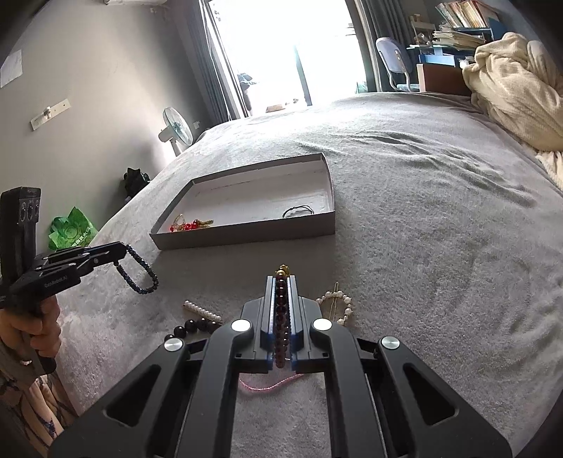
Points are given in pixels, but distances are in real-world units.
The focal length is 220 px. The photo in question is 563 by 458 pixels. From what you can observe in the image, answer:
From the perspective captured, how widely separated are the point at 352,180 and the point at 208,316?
0.306 meters

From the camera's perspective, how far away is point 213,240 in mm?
301

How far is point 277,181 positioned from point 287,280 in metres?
0.322

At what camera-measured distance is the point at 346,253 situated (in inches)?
9.42

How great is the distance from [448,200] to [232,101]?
8.684 feet

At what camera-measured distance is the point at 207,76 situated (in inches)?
77.47

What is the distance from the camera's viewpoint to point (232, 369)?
0.058 m

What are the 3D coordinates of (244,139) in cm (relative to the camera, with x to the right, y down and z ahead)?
(-12.7, -33.7, 73.9)

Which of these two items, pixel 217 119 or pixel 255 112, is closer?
pixel 217 119

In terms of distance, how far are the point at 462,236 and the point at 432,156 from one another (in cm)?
24.1

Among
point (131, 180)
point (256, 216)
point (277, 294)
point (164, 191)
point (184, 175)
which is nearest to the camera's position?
point (277, 294)

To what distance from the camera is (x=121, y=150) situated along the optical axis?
1313 mm

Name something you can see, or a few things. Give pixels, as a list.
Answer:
- pink cord [271, 387]

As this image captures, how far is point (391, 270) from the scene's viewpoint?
0.204 metres

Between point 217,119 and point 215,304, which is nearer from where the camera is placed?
point 215,304

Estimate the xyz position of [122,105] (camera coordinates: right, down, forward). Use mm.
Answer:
(-1310, -1058, 1237)

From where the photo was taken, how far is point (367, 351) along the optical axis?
0.069m

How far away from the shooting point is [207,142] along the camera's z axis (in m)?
0.860
